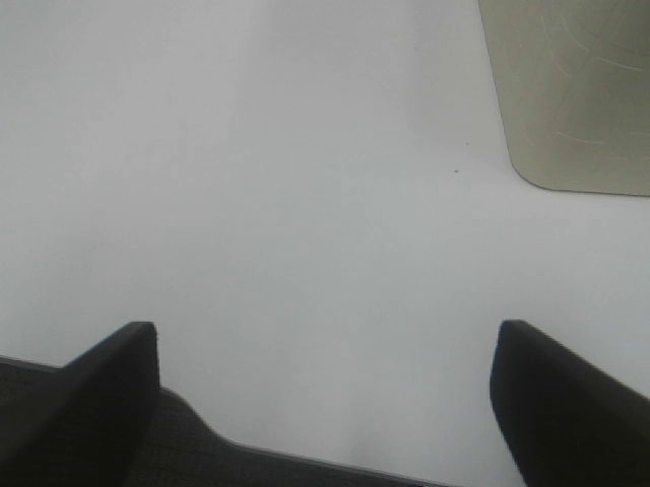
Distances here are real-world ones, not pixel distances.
For the log: distance between the point at 125,98 and the point at 407,397?

0.343 m

Camera distance of the point at 407,397?

0.325 m

Depth reading at the point at 276,206?

0.399 m

What distance separates the point at 207,378 from the camera?

0.326 m

How far off is the point at 125,98 from whoever took this picture?

0.452 m

i need the depth for the point at 595,86

0.325 m

Kindly provide the distance between the point at 207,378 and the point at 439,103.

0.310 m

